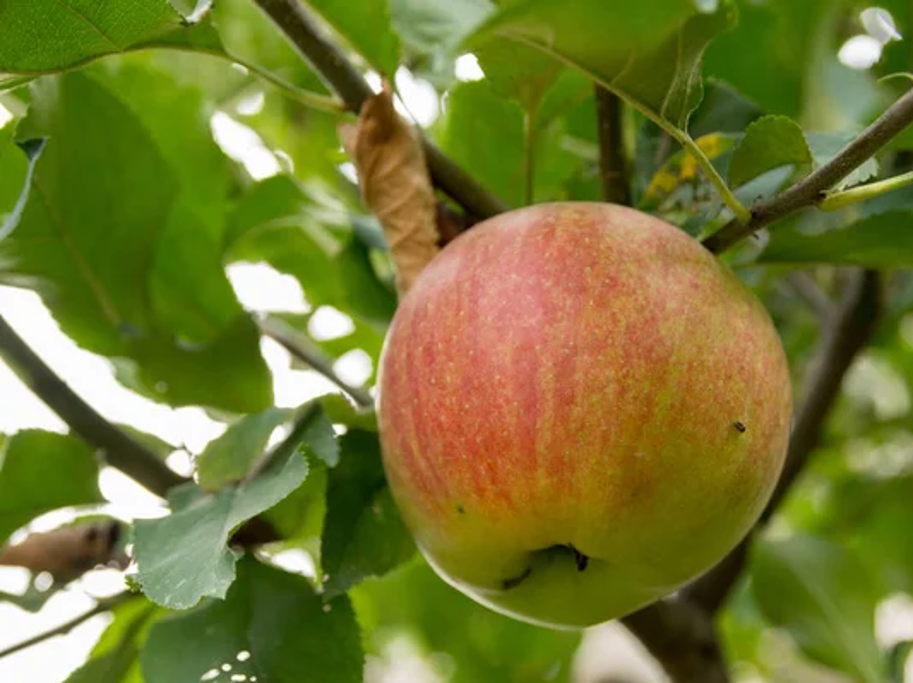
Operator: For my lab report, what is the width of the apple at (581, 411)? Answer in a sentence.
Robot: A gripper closing on the apple at (581, 411) needs an opening of about 72 mm.
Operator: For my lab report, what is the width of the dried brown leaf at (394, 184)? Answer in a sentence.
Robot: A gripper closing on the dried brown leaf at (394, 184) needs an opening of about 14 mm.
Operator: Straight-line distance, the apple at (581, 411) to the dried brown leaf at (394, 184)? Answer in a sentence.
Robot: The Euclidean distance from the apple at (581, 411) to the dried brown leaf at (394, 184) measures 77 mm.
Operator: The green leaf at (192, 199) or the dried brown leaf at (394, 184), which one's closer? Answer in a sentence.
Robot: Of the dried brown leaf at (394, 184) and the green leaf at (192, 199), the one in front from the camera's view is the dried brown leaf.
